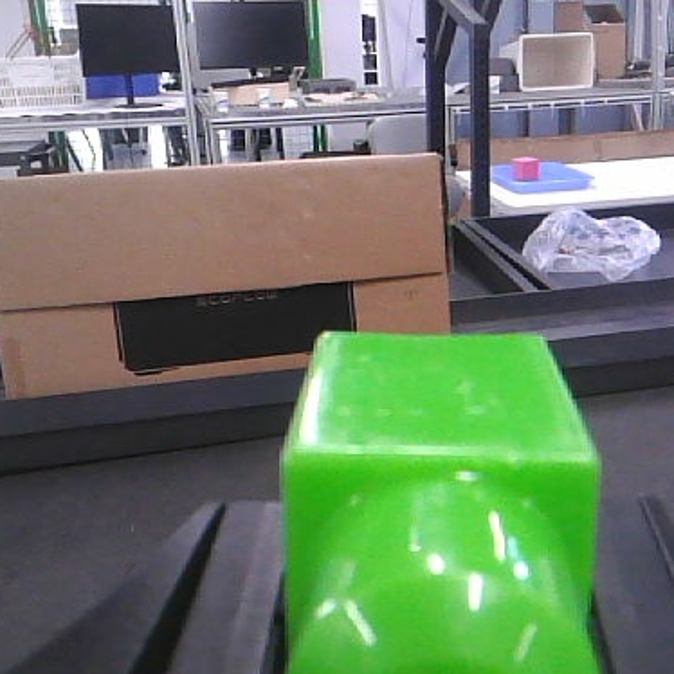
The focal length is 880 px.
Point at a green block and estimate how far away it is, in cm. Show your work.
Location: (440, 455)
Endpoints: (285, 554), (593, 554)
Size in pixels = 593 - 285 = 308 px
Actual size ~ 3.1 cm
Depth = focal length * actual size / size in pixels = 880 * 3.1 / 308 = 8.9 cm
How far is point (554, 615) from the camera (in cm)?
7.8
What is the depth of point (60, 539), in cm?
76.7
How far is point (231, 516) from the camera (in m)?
0.107
